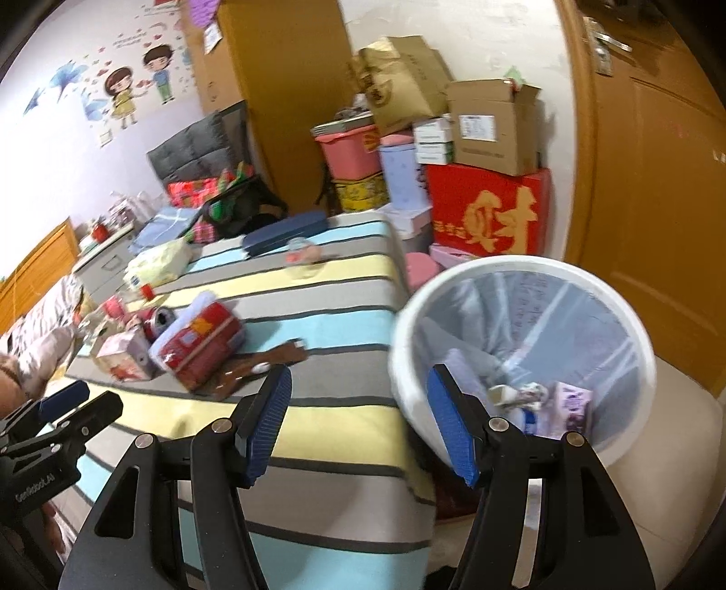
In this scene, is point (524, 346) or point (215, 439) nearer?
point (215, 439)

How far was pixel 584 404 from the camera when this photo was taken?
0.190m

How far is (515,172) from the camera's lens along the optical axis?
0.586 metres

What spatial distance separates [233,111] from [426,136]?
650 millimetres

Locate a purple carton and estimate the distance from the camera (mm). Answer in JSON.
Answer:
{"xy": [574, 406], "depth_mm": 193}

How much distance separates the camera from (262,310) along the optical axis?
0.303 metres

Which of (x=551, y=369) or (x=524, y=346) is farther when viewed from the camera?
(x=524, y=346)

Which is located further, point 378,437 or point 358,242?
point 358,242

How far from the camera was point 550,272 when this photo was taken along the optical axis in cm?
25.2

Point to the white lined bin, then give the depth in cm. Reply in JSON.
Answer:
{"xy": [526, 349], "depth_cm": 30.9}

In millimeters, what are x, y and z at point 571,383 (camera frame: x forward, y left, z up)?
(235, -243, -93)

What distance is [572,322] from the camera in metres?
0.243

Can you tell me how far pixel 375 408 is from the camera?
18.3cm

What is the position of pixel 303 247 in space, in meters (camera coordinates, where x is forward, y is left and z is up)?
(0.333, 0.064, 0.065)

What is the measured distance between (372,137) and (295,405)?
1013 mm

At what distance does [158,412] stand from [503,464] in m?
0.288

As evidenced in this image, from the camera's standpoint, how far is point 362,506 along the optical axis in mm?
131

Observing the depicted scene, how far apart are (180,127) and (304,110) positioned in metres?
0.932

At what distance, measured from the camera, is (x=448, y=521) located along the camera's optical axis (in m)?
0.268
